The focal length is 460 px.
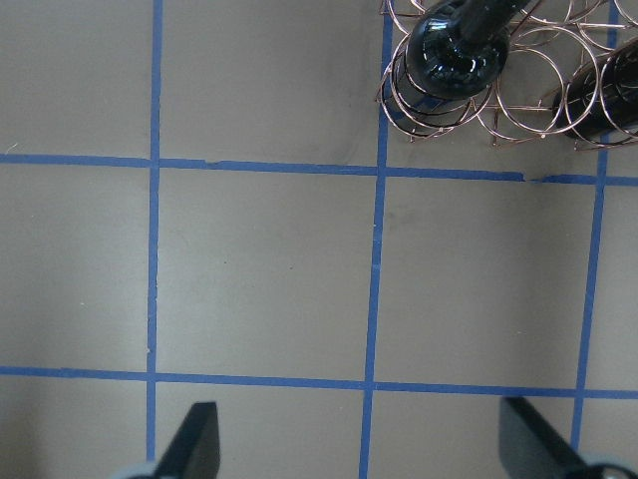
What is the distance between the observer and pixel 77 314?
0.511 meters

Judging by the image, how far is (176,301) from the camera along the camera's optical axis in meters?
0.510

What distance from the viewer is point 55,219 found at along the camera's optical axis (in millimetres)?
501

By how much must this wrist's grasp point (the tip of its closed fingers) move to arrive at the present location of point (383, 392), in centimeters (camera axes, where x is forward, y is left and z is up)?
(35.9, -5.5, -11.6)

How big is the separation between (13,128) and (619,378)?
0.723m

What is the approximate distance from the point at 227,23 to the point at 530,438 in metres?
0.480

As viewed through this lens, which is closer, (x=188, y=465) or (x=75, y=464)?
(x=188, y=465)

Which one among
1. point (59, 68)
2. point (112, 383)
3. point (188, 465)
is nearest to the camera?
point (188, 465)

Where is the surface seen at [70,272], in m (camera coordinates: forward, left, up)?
(0.507, 0.281, -0.040)

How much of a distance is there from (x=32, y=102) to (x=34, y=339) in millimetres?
261

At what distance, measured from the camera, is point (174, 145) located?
0.494 metres

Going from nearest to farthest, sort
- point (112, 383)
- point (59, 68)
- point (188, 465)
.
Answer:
point (188, 465) < point (59, 68) < point (112, 383)

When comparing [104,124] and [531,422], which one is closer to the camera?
[531,422]

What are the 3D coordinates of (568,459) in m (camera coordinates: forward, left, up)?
(0.110, -0.059, -0.054)

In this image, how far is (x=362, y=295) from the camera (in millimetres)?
509

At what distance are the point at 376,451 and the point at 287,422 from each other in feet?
0.350

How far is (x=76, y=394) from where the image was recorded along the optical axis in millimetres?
520

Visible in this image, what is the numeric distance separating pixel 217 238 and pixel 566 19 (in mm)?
435

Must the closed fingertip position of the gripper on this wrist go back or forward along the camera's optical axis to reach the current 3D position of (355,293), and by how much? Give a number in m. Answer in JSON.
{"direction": "forward", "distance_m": 0.349}

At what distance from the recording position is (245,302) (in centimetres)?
50.9

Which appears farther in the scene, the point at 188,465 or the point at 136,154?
the point at 136,154

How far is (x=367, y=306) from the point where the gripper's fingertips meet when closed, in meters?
0.352

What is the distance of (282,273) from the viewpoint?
50.6 cm

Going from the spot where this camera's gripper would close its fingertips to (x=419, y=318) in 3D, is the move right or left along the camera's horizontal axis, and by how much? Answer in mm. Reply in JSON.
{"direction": "right", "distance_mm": 94}

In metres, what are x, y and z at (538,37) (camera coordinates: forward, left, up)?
(0.483, -0.225, 0.209)

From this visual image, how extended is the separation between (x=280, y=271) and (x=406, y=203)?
156 mm

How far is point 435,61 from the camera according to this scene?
317 millimetres
